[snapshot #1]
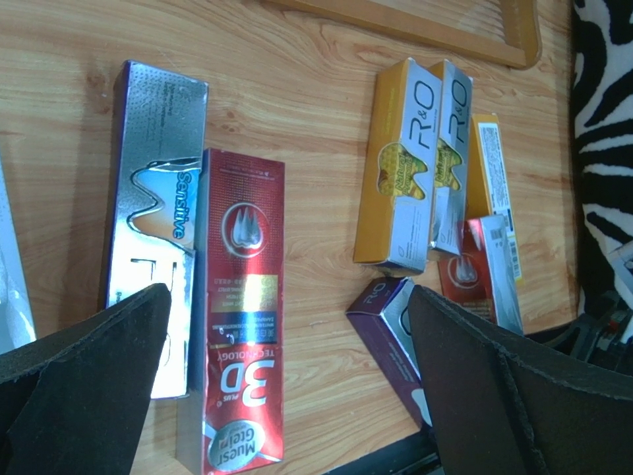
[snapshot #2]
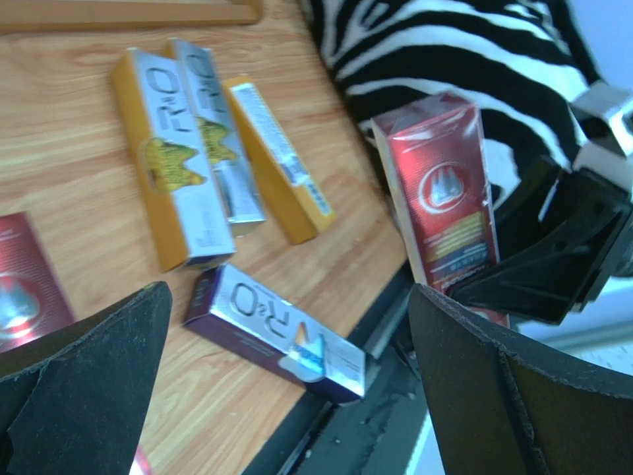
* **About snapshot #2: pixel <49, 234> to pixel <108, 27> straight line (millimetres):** 208
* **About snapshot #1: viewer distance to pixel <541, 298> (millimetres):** 572
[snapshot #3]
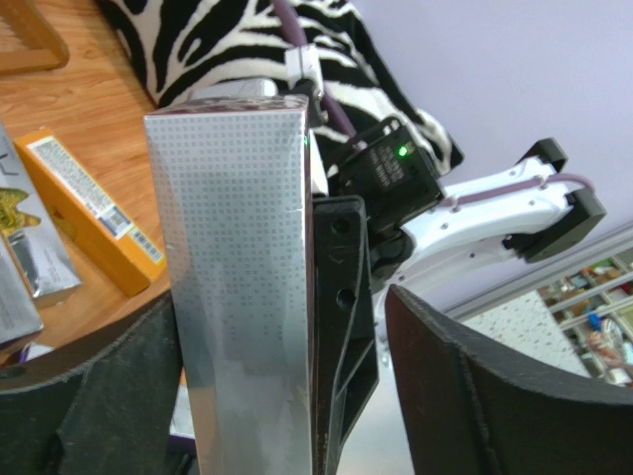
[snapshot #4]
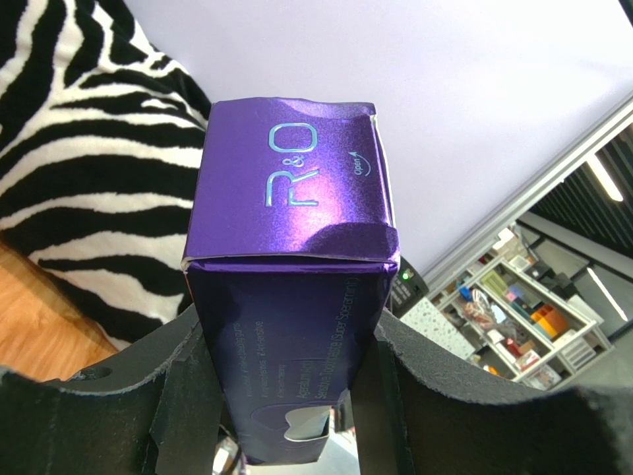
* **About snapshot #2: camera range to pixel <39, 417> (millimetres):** 68
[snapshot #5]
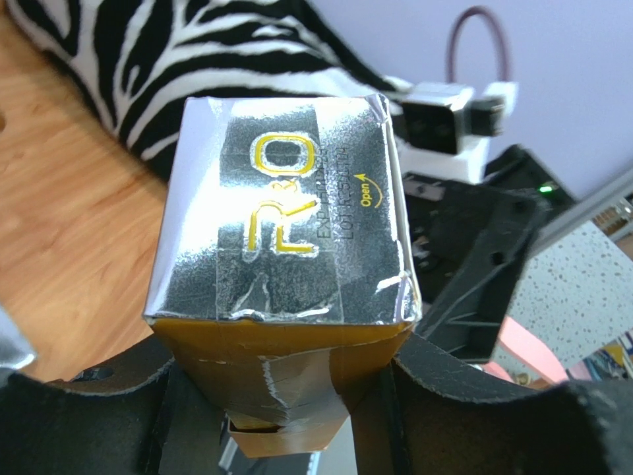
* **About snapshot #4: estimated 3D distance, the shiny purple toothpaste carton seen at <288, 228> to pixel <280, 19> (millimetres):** 678
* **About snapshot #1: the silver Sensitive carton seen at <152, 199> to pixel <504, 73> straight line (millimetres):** 510
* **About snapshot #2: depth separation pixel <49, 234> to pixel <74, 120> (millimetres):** 46
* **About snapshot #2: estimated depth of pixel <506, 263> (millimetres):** 305
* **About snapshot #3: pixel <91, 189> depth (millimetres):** 419
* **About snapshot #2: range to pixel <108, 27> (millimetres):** 371
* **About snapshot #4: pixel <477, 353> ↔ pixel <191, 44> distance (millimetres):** 4491
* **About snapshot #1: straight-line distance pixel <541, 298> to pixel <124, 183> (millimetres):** 537
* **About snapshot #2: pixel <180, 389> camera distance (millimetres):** 313
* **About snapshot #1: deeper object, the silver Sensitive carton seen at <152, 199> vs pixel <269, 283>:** pixel <269, 283>
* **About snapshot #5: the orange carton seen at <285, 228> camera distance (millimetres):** 80
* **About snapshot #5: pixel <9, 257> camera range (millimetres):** 434
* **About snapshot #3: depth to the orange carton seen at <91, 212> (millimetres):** 405
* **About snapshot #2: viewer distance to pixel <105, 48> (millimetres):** 374
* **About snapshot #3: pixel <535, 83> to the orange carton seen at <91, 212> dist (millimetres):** 698
